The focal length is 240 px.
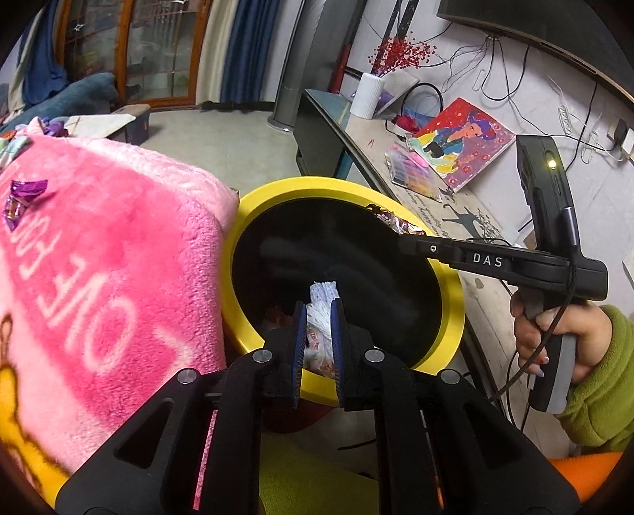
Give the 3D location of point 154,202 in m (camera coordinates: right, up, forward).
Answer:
(-0.121, 0.037, 0.150)

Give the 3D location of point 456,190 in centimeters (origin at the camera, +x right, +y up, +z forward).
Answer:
(41.4, 18.4, 62.2)

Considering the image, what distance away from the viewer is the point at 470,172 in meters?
0.592

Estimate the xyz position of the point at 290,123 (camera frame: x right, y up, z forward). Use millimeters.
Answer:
(-194, 945, 1607)

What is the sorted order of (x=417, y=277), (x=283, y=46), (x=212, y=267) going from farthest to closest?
(x=283, y=46)
(x=417, y=277)
(x=212, y=267)

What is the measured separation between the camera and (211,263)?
0.468 feet

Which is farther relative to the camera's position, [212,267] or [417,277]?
[417,277]

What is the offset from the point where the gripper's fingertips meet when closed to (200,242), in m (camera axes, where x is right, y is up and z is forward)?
(-0.074, 0.041, 0.012)

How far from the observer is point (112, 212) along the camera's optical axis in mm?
134

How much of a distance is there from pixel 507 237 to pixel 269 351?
0.675 m

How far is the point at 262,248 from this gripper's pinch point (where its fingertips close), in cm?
14.8

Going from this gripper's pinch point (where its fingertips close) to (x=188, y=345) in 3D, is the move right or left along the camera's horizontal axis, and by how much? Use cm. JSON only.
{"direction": "left", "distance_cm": 6.6}

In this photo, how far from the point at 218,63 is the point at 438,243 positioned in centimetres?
198.8

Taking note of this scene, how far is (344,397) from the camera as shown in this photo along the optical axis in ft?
0.205

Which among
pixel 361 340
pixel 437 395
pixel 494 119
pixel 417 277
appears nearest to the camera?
pixel 437 395

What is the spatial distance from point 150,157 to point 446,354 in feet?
1.105

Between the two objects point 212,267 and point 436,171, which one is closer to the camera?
point 212,267

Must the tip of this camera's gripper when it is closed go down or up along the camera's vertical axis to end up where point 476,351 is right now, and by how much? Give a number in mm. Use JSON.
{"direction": "down", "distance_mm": 120}

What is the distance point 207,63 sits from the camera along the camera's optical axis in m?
1.292

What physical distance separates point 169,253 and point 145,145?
1.587 meters

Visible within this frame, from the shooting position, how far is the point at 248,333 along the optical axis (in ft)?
0.532

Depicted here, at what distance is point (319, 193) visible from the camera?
1.015 feet

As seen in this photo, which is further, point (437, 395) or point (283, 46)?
point (283, 46)

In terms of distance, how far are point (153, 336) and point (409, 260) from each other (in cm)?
29.8

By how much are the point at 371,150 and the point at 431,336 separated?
1.877 feet

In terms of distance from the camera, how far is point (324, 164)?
0.855 m

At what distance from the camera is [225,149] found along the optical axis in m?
1.292
